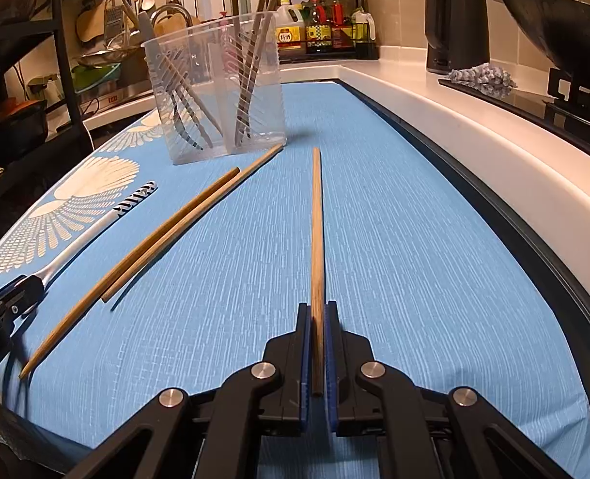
Input: Tell me: the point @ 220,89 or the point @ 457,22, which is nearer the camera?
Output: the point @ 220,89
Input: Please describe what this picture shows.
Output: The picture shows a robotic gripper positioned around a wooden stick on a covered surface in a kitchen, with other sticks and a clear plastic container nearby.
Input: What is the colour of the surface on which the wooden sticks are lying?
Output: The surface is mainly blue.
Input: checking depth order, the wooden chopstick @ 317,225 or pixel 66,237 nearer the camera?
Output: the wooden chopstick @ 317,225
Input: How far is the point @ 457,22 from the point @ 220,89, in centimetres?
Output: 51.7 cm
